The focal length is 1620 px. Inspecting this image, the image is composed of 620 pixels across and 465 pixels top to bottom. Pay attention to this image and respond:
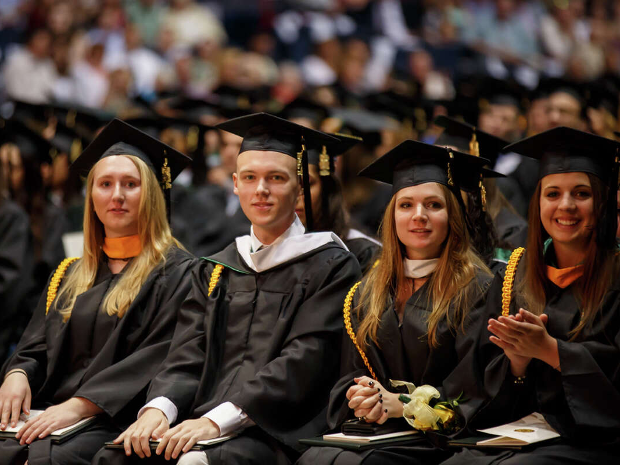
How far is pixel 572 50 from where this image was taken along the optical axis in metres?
27.8

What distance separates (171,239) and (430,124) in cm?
742

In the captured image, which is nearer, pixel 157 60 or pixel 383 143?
pixel 383 143

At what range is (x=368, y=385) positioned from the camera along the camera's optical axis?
6552mm

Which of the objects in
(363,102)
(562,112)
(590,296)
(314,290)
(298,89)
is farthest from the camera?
(298,89)

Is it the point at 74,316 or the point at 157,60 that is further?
the point at 157,60

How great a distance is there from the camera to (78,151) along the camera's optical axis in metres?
13.9

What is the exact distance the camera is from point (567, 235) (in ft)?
21.2

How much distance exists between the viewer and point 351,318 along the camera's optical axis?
7216 millimetres

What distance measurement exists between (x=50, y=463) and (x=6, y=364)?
1517 millimetres

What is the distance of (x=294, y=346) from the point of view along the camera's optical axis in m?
7.10

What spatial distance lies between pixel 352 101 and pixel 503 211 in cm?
1043

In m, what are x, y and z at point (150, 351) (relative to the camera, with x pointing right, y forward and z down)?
(-0.76, 7.73, 0.57)

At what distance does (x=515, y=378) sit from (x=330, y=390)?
3.80 feet

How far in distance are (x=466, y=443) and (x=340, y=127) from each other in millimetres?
6724

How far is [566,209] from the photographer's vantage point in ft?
21.0

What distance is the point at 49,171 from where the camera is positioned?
44.8 feet

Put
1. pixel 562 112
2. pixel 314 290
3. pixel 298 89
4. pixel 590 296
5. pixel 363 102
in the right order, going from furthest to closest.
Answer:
1. pixel 298 89
2. pixel 363 102
3. pixel 562 112
4. pixel 314 290
5. pixel 590 296

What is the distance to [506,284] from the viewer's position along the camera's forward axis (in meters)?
6.68

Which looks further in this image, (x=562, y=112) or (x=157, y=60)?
(x=157, y=60)

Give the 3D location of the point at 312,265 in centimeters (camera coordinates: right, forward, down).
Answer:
(1, 750, 15)

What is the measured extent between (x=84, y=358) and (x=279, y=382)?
146cm

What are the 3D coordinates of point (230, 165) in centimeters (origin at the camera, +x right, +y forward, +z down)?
(-69, 1401, -58)
